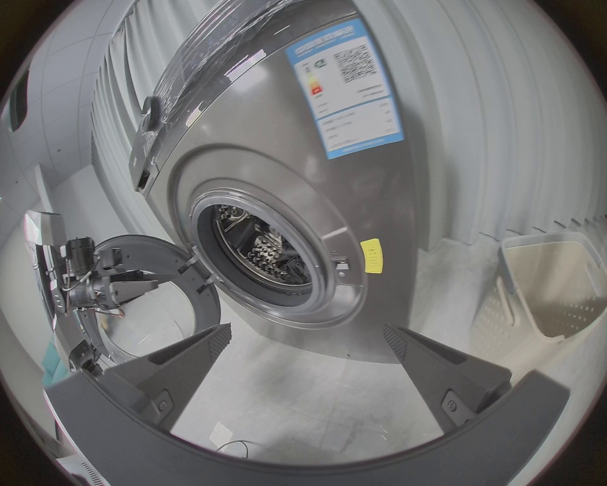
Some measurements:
Question: Camera-wise, the spot at pixel (254,173) or the spot at pixel (390,165), which is closer?
Answer: The spot at pixel (390,165).

Question: I'd like the distance from the camera to the spot at pixel (222,371). (in metres) A rough figure will do.
Answer: 0.59 m.

Question: Would you say the spot at pixel (272,152) or the spot at pixel (204,158) is farther from the camera?
Answer: The spot at pixel (204,158).

Question: Let me know the depth of the spot at pixel (402,308). (in metres) A rough figure will do.
Answer: 0.23 m.

Question: Let me know the depth of the spot at pixel (222,172). (in metres) A rough figure will do.
Answer: 0.20 m.

Question: Measure how far the spot at pixel (222,172) and the spot at pixel (254,173) are from each other. (in metres) A rough figure will do.
Answer: 0.06 m.

